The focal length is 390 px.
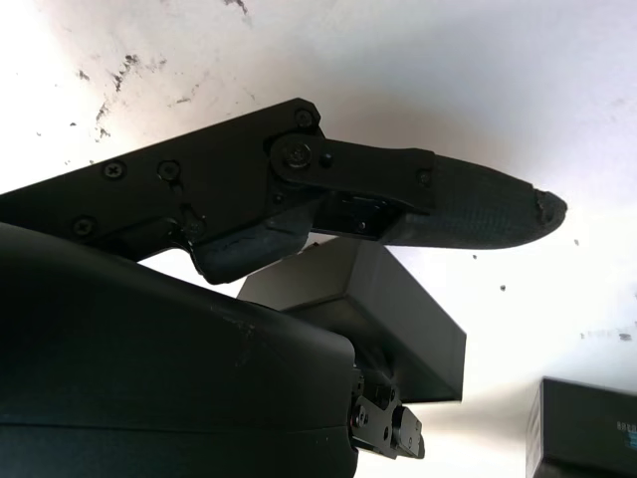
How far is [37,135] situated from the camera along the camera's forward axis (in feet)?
0.582

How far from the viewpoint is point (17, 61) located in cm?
15.2
